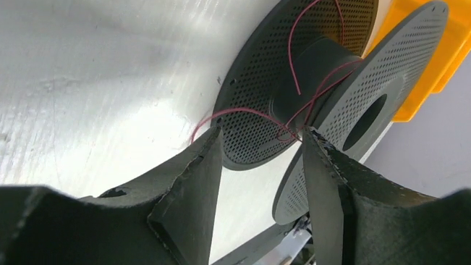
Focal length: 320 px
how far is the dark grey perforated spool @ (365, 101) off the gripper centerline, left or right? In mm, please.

Probably 60 millimetres to the right.

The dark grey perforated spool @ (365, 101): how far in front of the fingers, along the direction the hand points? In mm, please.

Approximately 37 millimetres.

